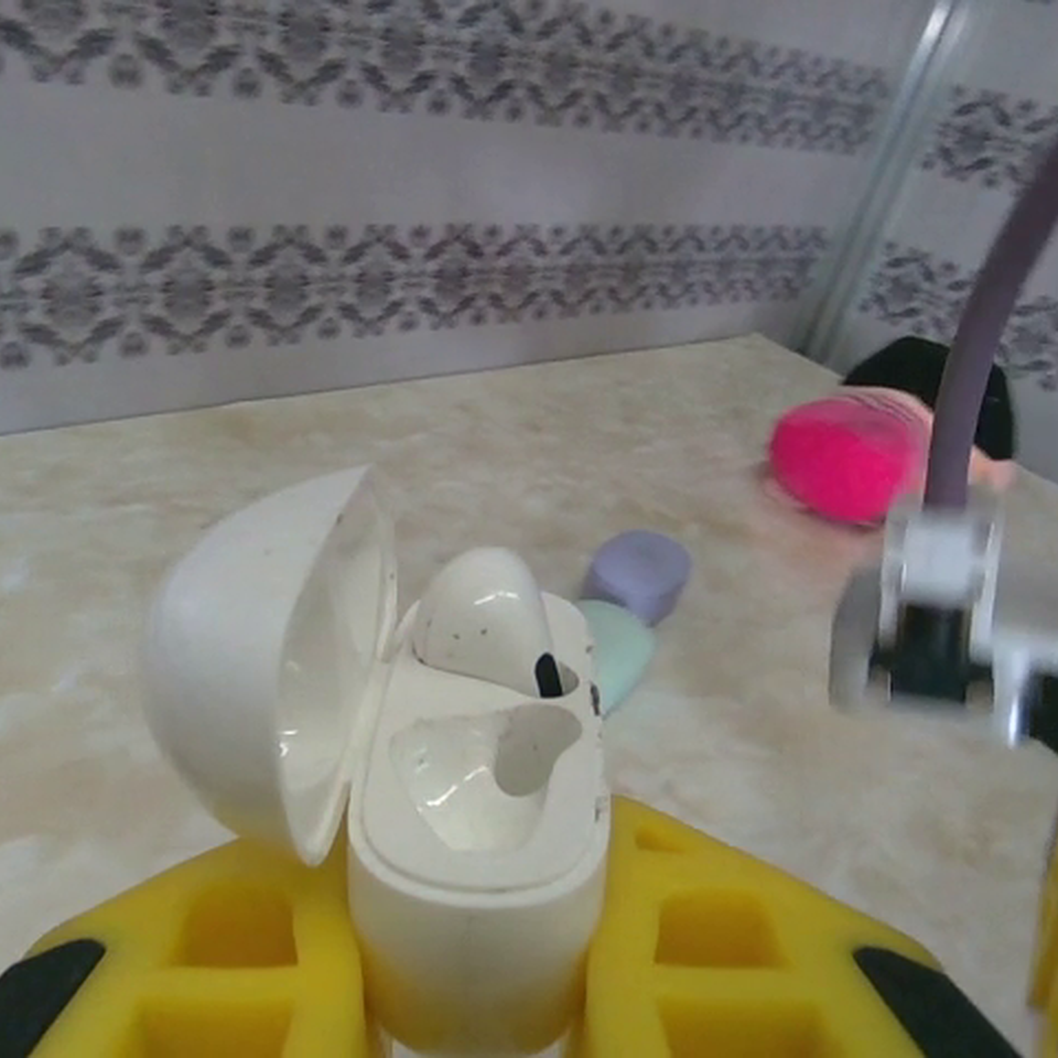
Query: which one is more distant the whitish earbud at column 479, row 622 or the lilac rounded plastic pebble at column 638, row 574
[A] the lilac rounded plastic pebble [B] the whitish earbud
Result: A
Query: Planning a pinch grasp: is the charging case at column 303, row 710 narrower than the 1.9 cm finger gap?
[A] No [B] Yes
Result: A
Query: Planning a pinch grasp on the whitish earbud at column 479, row 622: how wide is it, in centimetres?
Result: 1.3 cm
Query: Estimate, in the real 3D scene, the distance from the charging case at column 303, row 710 to the lilac rounded plastic pebble at column 638, row 574.
[A] 74.8 cm [B] 16.0 cm [C] 34.6 cm
Result: C
